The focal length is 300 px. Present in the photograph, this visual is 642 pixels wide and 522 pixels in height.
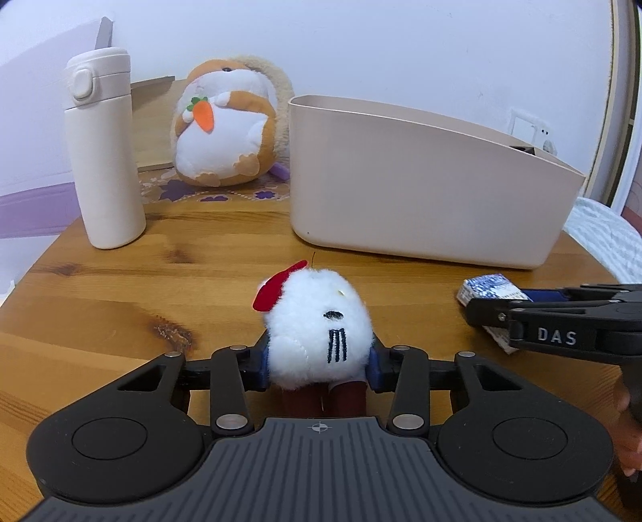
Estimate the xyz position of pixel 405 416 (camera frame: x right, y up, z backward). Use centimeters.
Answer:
(2.0, -3.6, -6.3)

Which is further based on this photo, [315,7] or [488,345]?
[315,7]

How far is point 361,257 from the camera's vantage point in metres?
0.259

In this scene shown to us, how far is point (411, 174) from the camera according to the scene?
0.202 m

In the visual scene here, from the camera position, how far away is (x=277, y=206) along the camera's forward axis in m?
0.331

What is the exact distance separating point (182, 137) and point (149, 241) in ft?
0.461

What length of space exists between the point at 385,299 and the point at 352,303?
89mm

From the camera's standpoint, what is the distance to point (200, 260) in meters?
0.233

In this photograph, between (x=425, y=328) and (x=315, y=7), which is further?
(x=315, y=7)

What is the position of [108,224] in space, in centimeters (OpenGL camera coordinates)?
(-19.2, 3.6, -22.1)

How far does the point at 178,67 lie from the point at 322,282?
481mm

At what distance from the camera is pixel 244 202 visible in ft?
1.096

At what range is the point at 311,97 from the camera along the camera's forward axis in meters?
0.328

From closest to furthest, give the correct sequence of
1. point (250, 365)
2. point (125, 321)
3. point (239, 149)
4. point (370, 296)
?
point (250, 365), point (125, 321), point (370, 296), point (239, 149)

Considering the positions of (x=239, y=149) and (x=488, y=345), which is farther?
(x=239, y=149)

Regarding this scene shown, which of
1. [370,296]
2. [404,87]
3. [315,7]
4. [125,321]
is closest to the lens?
[125,321]

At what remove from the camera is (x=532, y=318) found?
12.8cm

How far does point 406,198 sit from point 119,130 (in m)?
0.241

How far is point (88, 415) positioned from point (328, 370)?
3.47 inches

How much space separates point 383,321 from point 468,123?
12.75 inches

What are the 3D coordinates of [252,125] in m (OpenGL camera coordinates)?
(-0.077, 0.155, -0.306)

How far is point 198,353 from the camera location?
159mm

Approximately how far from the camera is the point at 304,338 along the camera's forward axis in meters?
0.118
